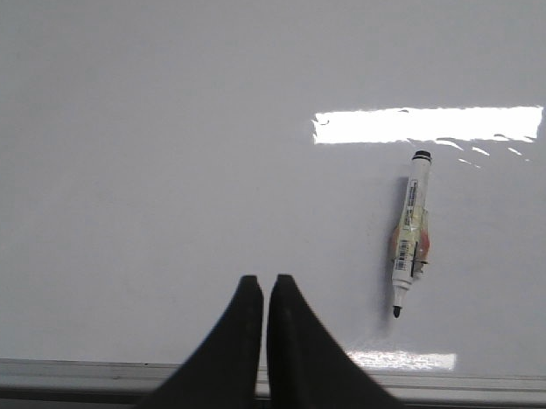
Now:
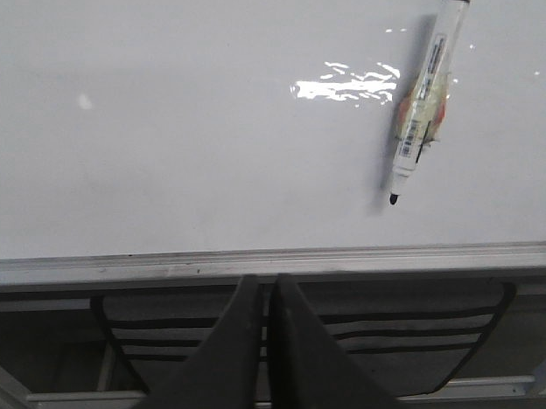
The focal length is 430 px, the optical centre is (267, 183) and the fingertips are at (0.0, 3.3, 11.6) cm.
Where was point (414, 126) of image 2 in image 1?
[404, 245]
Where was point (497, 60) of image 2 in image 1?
[463, 209]
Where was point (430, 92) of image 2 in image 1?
[412, 218]
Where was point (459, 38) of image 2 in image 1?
[429, 185]
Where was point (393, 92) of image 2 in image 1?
[385, 230]
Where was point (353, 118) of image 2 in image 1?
[354, 247]
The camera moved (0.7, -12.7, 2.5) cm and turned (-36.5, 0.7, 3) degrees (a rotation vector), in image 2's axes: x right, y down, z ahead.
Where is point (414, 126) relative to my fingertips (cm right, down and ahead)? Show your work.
Same point in image 1: (404, 245)
Lens distortion: small
Without the rotation = (404, 245) rotated by (36.5, -0.7, -3) degrees = (411, -57)
Shift in y = -57 - 126 = -183 px
Pixels from centre = -57 - 183 = -240 px
Depth = (focal length * move down - pixels from centre * move ahead) / shift = (430 * (-12.7) - (-240) * 2.5) / (-183) = (-5461 - (-600)) / (-183) = -4861 / (-183) = 26.6 cm
Right of the camera = (x - centre x) * depth / focal length = (414 - 267) * 26.6 / 430 = 9.1 cm
Down from the camera = (y - centre y) * depth / focal length = (126 - 183) * 26.6 / 430 = -3.5 cm
From the fingertips = (right, down, depth) - fingertips = (9.1, -3.5, 26.6) - (0.0, 3.3, 11.6) = (9.1, -6.8, 15.0) cm
Would closing now pinch that exact spot? no
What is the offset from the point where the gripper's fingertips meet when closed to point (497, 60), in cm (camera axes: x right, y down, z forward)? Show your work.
Same point in image 1: (463, 209)
Lens distortion: small
Without the rotation = (463, 209) rotated by (36.5, -0.7, -3) degrees = (488, -109)
Shift in y = -109 - 60 = -169 px
Pixels from centre = -109 - 183 = -292 px
Depth = (focal length * move down - pixels from centre * move ahead) / shift = (430 * (-12.7) - (-292) * 2.5) / (-169) = (-5461 - (-730)) / (-169) = -4731 / (-169) = 28.0 cm
Right of the camera ~ 14.8 cm
Down from the camera ~ -7.9 cm
From the fingertips = (right, down, depth) - fingertips = (14.8, -7.9, 28.0) - (0.0, 3.3, 11.6) = (14.8, -11.2, 16.4) cm
Would closing now pinch that exact spot? no
